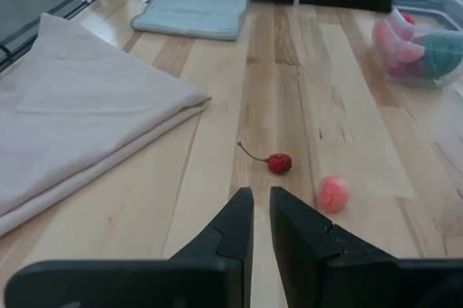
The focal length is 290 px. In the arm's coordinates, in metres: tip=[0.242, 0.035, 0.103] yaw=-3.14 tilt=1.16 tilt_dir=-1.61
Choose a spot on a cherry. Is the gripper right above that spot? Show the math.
Cherry: pixel (279, 164)
Going straight down, the gripper lands at: (232, 305)
Offset right in the picture ≈ 0.042 m
Offset up in the picture ≈ 0.121 m
Picture right, in the arm's axes = (cos(yaw), sin(yaw)) = (cos(-3.14), sin(-3.14)) = (-1.000, -0.002)
Picture up, in the arm's axes = (-sin(yaw), cos(yaw)) = (0.002, -1.000)
Move = offset right × picture right + offset up × picture up = 0.042 × (-1.000, -0.002) + 0.121 × (0.002, -1.000) = (-0.042, -0.121) m
New position = tip + move = (0.242, 0.035) + (-0.042, -0.121) = (0.200, -0.086) m
Length of the move = √((-0.042)² + (-0.121)²) = 0.128 m
Lined up (within 0.02 m)? 0.128 ≥ 0.02, so no
